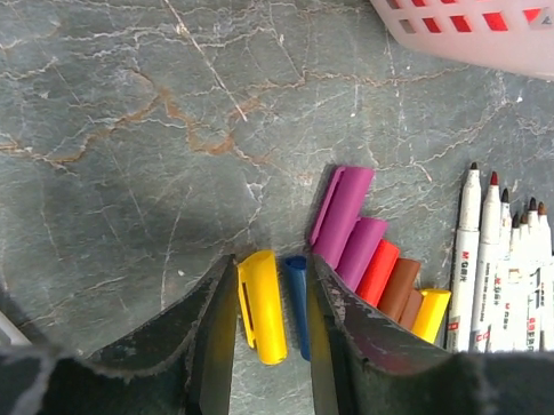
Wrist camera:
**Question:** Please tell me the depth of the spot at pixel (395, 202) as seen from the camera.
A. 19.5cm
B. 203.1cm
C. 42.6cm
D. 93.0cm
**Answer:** A

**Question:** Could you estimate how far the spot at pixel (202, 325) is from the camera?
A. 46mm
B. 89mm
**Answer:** B

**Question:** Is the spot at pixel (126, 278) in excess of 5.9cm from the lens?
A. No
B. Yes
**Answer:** B

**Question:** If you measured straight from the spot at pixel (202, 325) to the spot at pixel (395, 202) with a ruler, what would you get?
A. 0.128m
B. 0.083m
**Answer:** A

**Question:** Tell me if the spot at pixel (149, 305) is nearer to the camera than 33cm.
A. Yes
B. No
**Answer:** A

